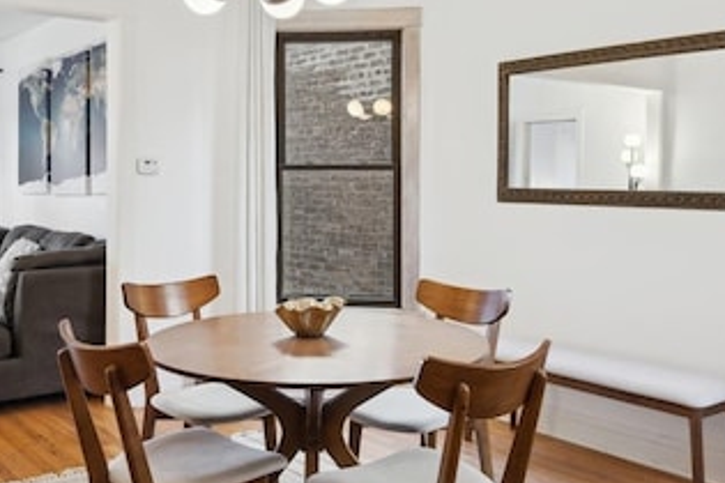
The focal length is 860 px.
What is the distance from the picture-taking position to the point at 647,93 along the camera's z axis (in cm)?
395

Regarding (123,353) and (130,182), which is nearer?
(123,353)

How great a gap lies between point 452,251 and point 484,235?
238 mm

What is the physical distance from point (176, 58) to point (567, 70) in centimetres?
223

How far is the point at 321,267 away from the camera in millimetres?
5192

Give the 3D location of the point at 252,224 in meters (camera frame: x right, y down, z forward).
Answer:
(-0.66, -0.10, 5.05)

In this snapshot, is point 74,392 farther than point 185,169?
No

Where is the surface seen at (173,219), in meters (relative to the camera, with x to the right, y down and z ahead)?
(-1.12, -0.12, 5.03)

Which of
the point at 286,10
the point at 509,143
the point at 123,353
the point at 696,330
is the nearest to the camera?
the point at 123,353

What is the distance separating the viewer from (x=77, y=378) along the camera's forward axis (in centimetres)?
228

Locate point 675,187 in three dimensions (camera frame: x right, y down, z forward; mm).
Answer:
(1349, -225, 3833)

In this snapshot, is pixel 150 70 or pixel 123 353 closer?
pixel 123 353

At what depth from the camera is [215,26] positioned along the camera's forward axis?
5152 millimetres

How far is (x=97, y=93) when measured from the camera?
248 inches

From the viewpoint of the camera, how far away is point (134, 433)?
2.08 m

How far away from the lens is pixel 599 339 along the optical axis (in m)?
4.17

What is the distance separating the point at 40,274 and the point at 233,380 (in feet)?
9.63

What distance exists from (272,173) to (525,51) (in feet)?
5.15

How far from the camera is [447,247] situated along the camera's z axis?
489 cm

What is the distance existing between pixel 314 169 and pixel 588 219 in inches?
67.2

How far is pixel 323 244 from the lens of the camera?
5193mm

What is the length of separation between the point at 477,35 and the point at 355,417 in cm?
253

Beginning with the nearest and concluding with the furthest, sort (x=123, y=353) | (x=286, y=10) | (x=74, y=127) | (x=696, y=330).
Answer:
(x=123, y=353) → (x=286, y=10) → (x=696, y=330) → (x=74, y=127)
